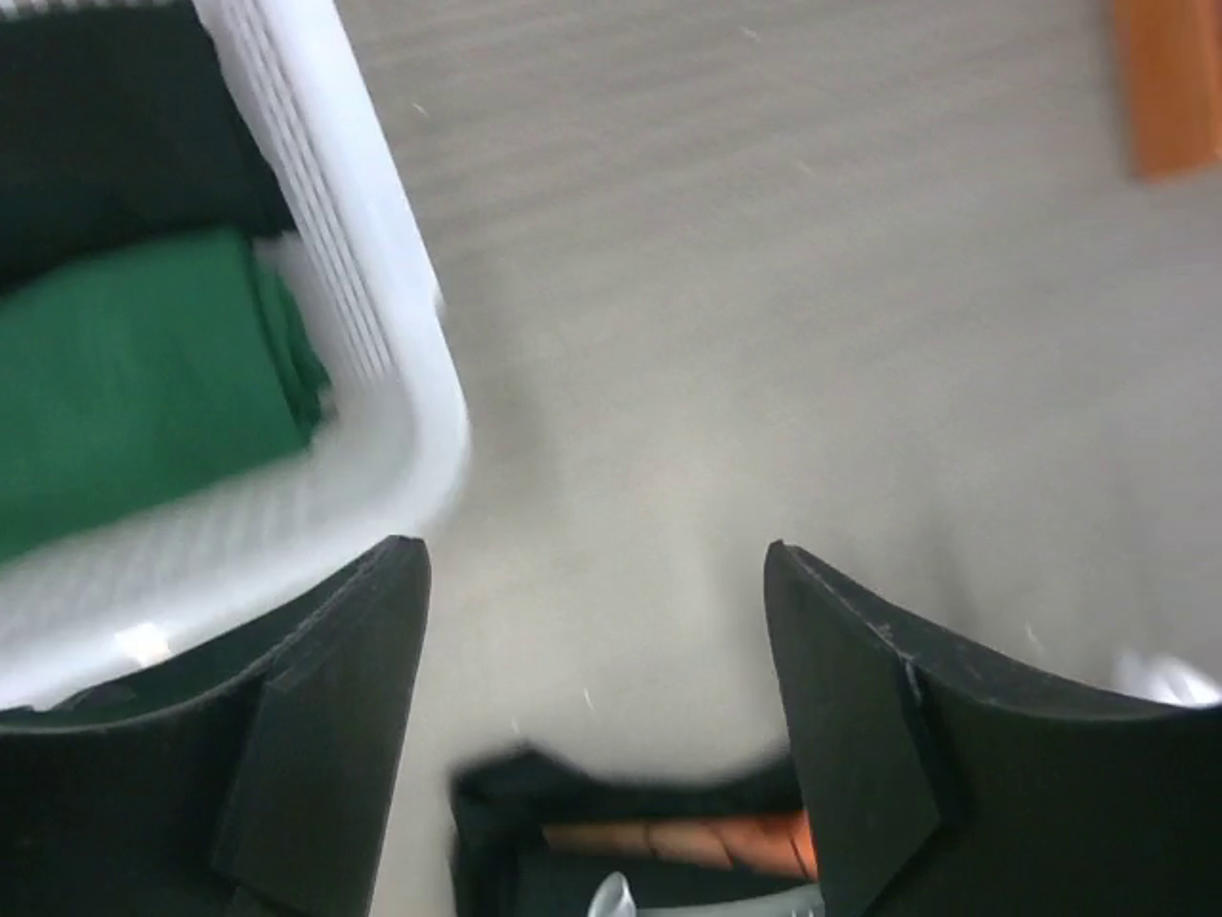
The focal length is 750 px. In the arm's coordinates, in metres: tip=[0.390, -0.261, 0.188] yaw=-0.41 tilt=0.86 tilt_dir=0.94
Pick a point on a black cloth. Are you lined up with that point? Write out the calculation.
Black cloth: at (128, 148)
Spot straight below the gripper: (497, 488)
Offset right in the image ≈ -0.113 m
Offset up in the image ≈ 0.106 m
Image right, in the arm's axes = (cos(yaw), sin(yaw)) = (cos(-0.41), sin(-0.41)) = (0.917, -0.399)
Image up, in the arm's axes = (-sin(yaw), cos(yaw)) = (0.399, 0.917)
Move = offset right · image right + offset up · image up = -0.113 · (0.917, -0.399) + 0.106 · (0.399, 0.917) = (-0.061, 0.142) m
Goal = tip + move = (0.390, -0.261) + (-0.061, 0.142) = (0.329, -0.119) m
Distance to move = √((-0.061)² + 0.142²) = 0.155 m
Lined up (within 0.02 m)? 0.155 ≥ 0.02, so no
